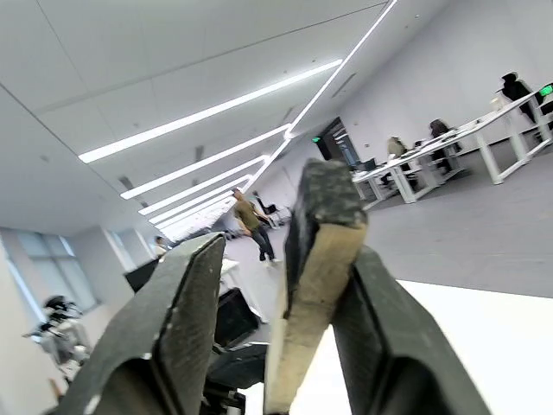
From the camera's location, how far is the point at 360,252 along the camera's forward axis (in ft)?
0.253

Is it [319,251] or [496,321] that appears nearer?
[319,251]

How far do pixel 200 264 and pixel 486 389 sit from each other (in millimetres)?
446

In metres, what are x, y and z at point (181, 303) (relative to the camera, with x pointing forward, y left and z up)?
(0.064, 0.023, -0.019)

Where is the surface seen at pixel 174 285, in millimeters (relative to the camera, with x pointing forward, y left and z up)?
(67, 25, -16)

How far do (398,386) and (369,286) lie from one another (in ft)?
0.072

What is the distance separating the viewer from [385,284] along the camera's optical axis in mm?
69

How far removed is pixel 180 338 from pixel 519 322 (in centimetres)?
54.0

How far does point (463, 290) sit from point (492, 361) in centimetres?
19.3

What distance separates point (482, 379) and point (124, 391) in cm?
46.9

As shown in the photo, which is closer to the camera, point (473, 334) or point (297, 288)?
point (297, 288)

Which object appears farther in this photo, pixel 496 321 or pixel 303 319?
pixel 496 321

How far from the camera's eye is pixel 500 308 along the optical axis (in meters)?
0.447

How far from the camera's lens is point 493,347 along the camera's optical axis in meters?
0.387

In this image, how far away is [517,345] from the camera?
37.0 centimetres

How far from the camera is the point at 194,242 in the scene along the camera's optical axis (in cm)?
8.6

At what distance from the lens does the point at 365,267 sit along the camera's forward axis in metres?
0.071

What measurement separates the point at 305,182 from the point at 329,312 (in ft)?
0.115

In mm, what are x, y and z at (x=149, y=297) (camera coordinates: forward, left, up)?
(64, 30, -18)

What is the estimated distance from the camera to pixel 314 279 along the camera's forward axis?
6.4 centimetres

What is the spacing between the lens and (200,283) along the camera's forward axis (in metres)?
0.077
